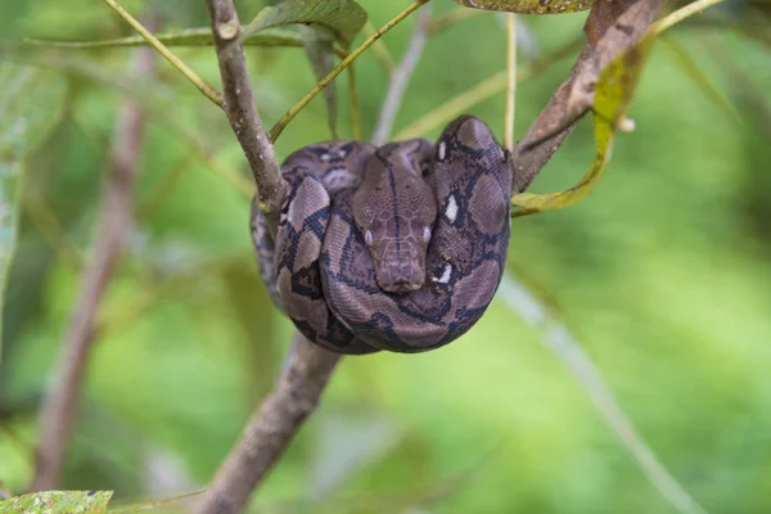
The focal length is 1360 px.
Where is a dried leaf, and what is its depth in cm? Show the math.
Pixel: (604, 129)
Edges: (548, 210), (650, 37)
Size in pixels = √((650 - 548)² + (210 - 37)²) = 201 px
True size ≈ 8.7 cm
Depth = focal length × true size / size in pixels = 1360 × 8.7 / 201 = 58.9 cm
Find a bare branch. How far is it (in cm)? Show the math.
Pixel: (91, 291)
Edges: (41, 487), (153, 52)
Size in pixels = √((153 - 41)² + (487 - 52)²) = 449 px
True size ≈ 36.6 cm
Depth = focal length × true size / size in pixels = 1360 × 36.6 / 449 = 110.9 cm
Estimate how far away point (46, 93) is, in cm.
94.1
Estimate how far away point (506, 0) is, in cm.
67.4
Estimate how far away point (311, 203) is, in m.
0.796
